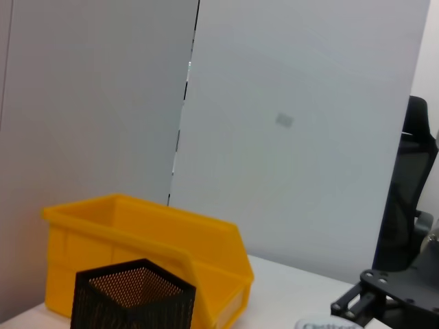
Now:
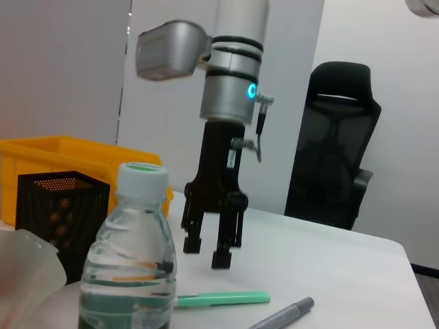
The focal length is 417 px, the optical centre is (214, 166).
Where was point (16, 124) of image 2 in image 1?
[66, 182]
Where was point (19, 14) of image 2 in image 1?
[76, 52]
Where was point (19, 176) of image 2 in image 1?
[78, 272]
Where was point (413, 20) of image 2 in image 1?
out of view
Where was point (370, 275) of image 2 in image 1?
out of view
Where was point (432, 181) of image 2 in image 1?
out of view
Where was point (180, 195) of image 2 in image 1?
hidden
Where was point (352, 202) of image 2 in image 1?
[413, 249]
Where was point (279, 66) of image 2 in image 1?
[366, 109]
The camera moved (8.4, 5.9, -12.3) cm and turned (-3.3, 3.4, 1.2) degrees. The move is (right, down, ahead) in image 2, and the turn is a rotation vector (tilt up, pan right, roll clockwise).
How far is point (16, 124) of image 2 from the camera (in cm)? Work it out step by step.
Same point in image 1: (66, 182)
Lens distortion: small
With the camera's turn undone = (66, 182) rotated by (3.3, -3.4, -1.2) degrees = (38, 161)
Shift in y = 161 − 124 = 37 px
Pixels from centre = 161 − 166 = -5 px
Depth = (focal length × move down − pixels from centre × move ahead) / shift = (417 × 5.9 − (-5) × (-12.3)) / 37 = (2460.3 − 61.5) / 37 = 2398.8 / 37 = 64.8 cm
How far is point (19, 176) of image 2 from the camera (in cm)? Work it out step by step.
Same point in image 1: (78, 272)
Lens distortion: small
With the camera's turn undone = (78, 272) rotated by (3.3, -3.4, -1.2) degrees = (54, 252)
Shift in y = 252 − 176 = 76 px
Pixels from centre = 252 − 166 = 86 px
Depth = (focal length × move down − pixels from centre × move ahead) / shift = (417 × 5.9 − 86 × (-12.3)) / 76 = (2460.3 − (-1057.8)) / 76 = 3518.1 / 76 = 46.3 cm
